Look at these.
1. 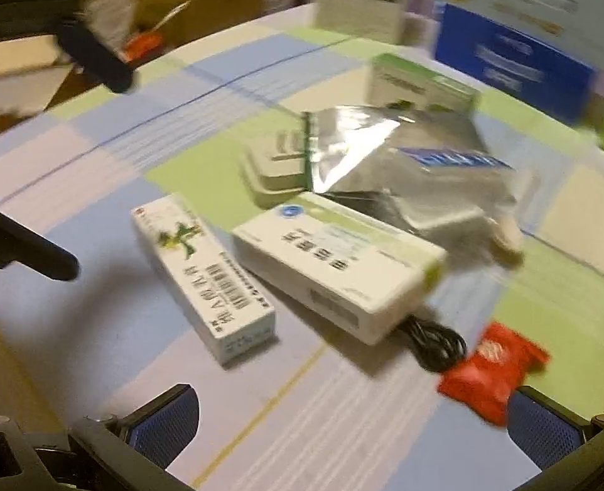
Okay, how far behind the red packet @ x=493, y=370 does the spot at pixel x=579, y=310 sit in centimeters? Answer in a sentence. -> The spot at pixel x=579, y=310 sits deeper in the scene than the red packet @ x=493, y=370, by 6.5 centimeters.
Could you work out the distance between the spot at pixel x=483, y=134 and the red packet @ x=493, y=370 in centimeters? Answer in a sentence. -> The Euclidean distance from the spot at pixel x=483, y=134 to the red packet @ x=493, y=370 measures 31.4 centimeters.
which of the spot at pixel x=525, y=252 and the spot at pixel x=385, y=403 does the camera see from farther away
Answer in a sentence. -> In this photo, of the spot at pixel x=525, y=252 and the spot at pixel x=385, y=403, the more distant one is the spot at pixel x=525, y=252.
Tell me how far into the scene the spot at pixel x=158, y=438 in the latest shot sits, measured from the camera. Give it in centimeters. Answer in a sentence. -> The camera's distance to the spot at pixel x=158, y=438 in the latest shot comes out to 10.0 centimeters.
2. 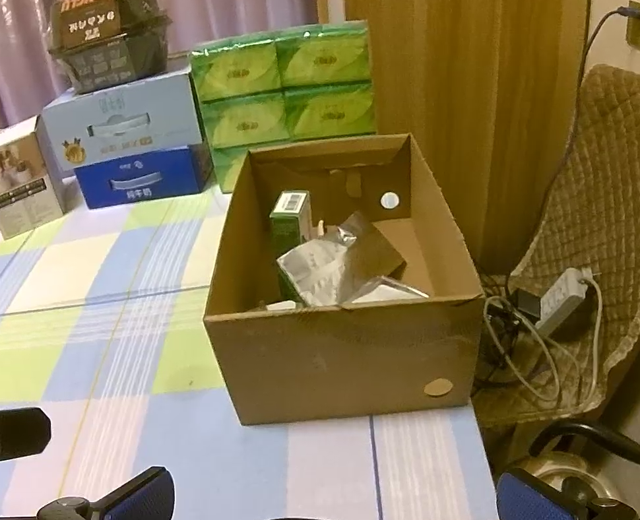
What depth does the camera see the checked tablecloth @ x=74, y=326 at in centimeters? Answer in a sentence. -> The z-distance from the camera to the checked tablecloth @ x=74, y=326 is 58.0 centimeters.
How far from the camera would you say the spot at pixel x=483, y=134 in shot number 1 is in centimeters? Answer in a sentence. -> From the lens, the spot at pixel x=483, y=134 in shot number 1 is about 47.8 centimeters away.
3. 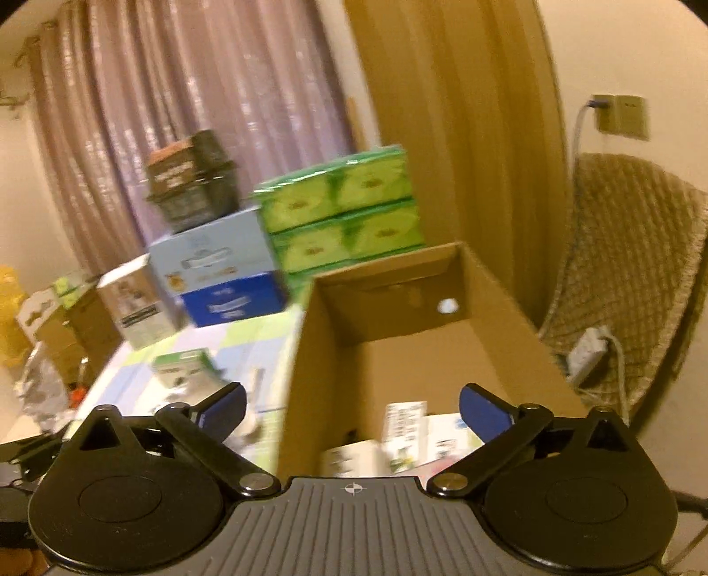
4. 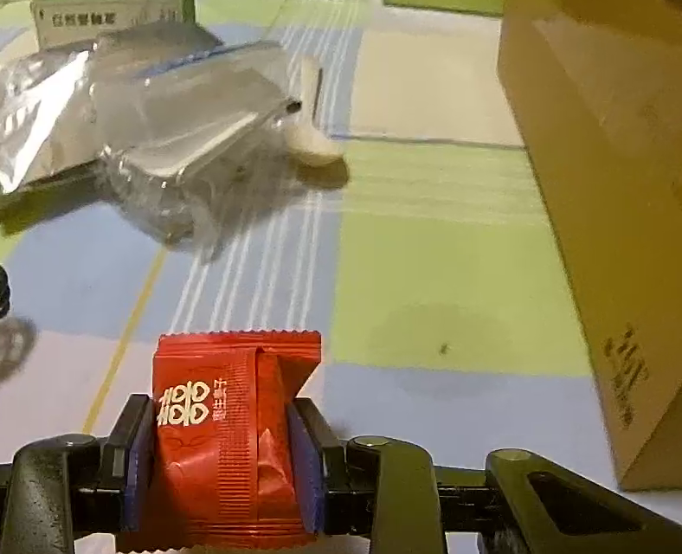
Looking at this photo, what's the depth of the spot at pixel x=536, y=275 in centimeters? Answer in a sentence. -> From the viewpoint of this photo, the spot at pixel x=536, y=275 is 27.8 centimeters away.
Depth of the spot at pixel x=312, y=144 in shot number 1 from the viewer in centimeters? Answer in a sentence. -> The spot at pixel x=312, y=144 in shot number 1 has a depth from the camera of 36.6 centimeters.
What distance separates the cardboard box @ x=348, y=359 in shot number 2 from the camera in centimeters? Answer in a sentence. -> The depth of the cardboard box @ x=348, y=359 in shot number 2 is 37.8 centimeters.
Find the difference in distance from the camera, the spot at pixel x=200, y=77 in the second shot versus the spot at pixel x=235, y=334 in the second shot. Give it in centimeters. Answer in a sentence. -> Depth-wise, the spot at pixel x=200, y=77 in the second shot exceeds the spot at pixel x=235, y=334 in the second shot by 33.7 centimeters.
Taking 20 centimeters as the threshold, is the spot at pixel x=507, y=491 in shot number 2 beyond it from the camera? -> No.
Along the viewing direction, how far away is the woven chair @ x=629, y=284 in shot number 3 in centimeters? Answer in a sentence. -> Measured from the camera, the woven chair @ x=629, y=284 in shot number 3 is 49.6 centimeters away.
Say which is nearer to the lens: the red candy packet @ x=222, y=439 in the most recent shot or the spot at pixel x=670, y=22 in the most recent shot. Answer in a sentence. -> Looking at the red candy packet @ x=222, y=439 in the most recent shot and the spot at pixel x=670, y=22 in the most recent shot, the camera sits closer to the red candy packet @ x=222, y=439 in the most recent shot.
